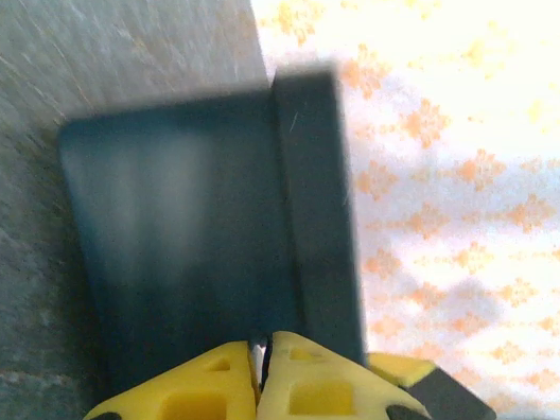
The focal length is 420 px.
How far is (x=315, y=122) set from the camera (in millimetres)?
101

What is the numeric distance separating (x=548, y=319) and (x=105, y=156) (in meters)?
0.72

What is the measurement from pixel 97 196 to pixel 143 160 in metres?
0.02

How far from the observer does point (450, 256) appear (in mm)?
594

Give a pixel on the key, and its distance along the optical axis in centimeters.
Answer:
(263,351), 8.5 centimeters

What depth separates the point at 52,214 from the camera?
12.0 centimetres

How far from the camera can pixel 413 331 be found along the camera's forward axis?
69.6 centimetres

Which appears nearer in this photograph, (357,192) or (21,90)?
(21,90)

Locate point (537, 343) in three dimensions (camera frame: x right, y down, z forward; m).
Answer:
(0.406, 0.210, 0.677)

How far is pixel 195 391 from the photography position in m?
0.07

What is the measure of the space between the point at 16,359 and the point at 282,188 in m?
0.08

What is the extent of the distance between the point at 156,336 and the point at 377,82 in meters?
0.41

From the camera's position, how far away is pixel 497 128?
1.567 ft

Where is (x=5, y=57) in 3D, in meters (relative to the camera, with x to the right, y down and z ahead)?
(-0.075, -0.041, 0.108)

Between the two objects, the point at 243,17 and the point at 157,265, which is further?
the point at 243,17

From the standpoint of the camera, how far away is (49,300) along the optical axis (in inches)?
4.60

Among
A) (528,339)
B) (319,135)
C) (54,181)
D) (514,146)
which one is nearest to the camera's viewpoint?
(319,135)

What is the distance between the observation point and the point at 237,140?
0.341 feet
